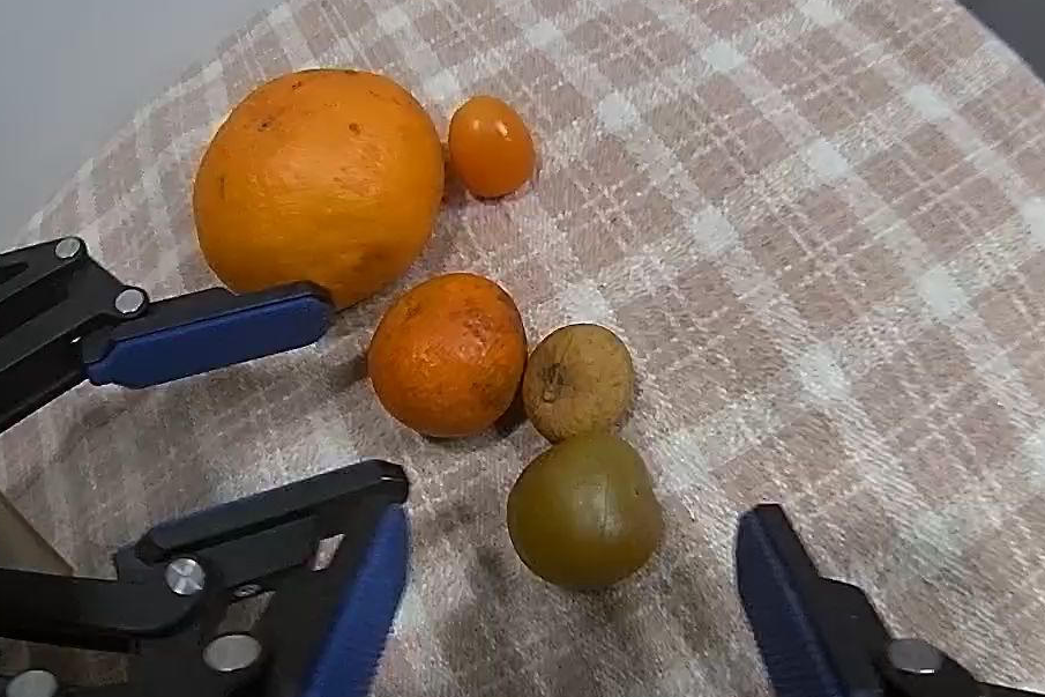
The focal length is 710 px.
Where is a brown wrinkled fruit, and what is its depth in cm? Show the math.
Location: (579, 383)
Endpoints: (521, 393), (634, 369)
Apparent size = sqrt((634 - 521)^2 + (393 - 369)^2) = 116 px
Physical size ≈ 2.7 cm
Distance = focal length * physical size / apparent size = 710 * 2.7 / 116 = 16.5 cm
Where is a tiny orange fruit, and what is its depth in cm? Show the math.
Location: (492, 146)
Endpoints: (467, 102), (511, 191)
Apparent size = sqrt((511 - 467)^2 + (191 - 102)^2) = 99 px
Physical size ≈ 2.9 cm
Distance = focal length * physical size / apparent size = 710 * 2.9 / 99 = 20.8 cm
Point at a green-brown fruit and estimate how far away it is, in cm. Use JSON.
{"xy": [584, 510], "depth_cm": 14.2}
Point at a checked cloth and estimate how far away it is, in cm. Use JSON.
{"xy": [965, 253], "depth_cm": 16.2}
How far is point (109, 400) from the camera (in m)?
0.216
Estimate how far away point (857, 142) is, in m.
0.183
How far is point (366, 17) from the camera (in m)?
0.256
